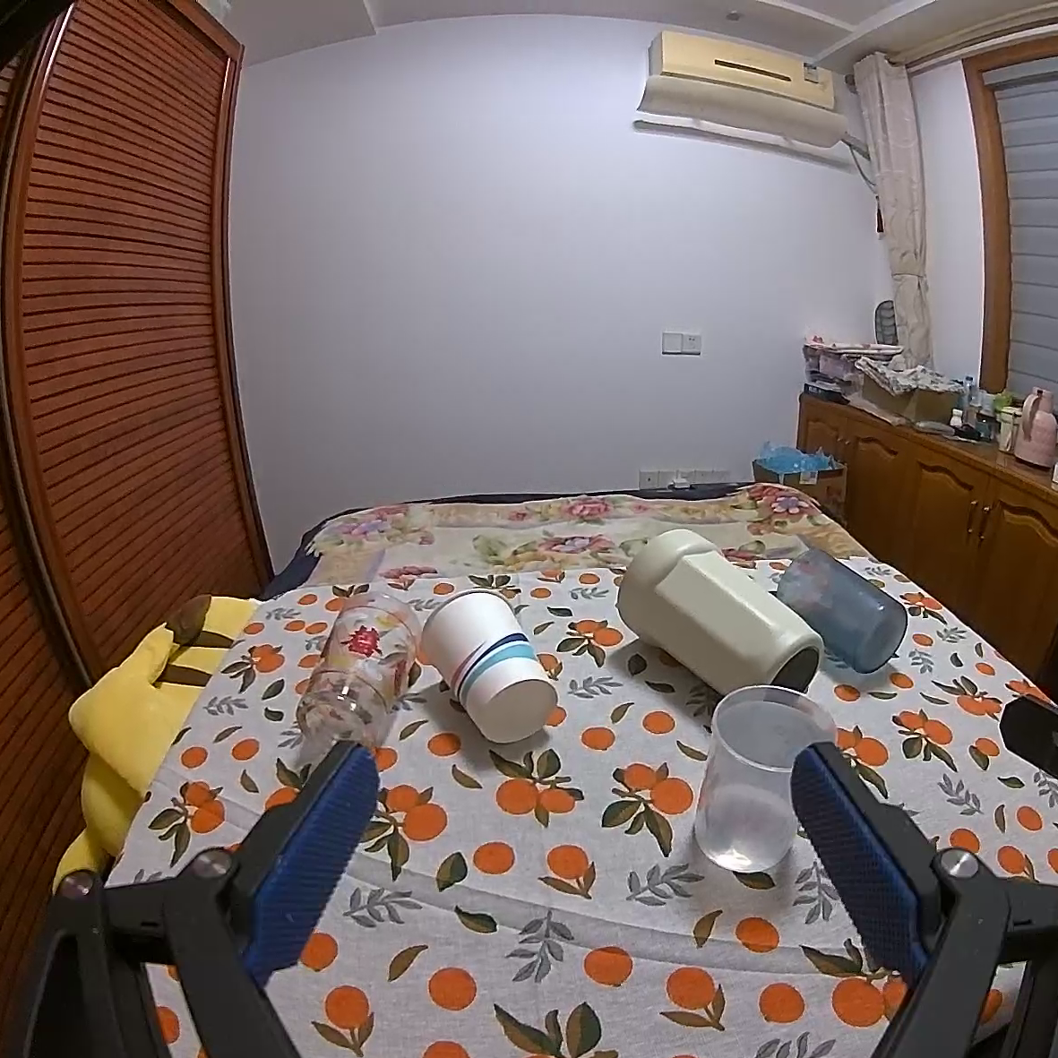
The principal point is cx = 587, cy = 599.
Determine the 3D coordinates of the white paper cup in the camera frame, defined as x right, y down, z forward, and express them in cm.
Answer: (-5.7, 4.0, 31.7)
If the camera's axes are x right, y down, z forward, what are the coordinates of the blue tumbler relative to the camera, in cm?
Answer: (19.4, 1.2, 38.7)
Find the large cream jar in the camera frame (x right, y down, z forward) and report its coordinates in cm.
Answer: (8.3, 1.3, 34.5)
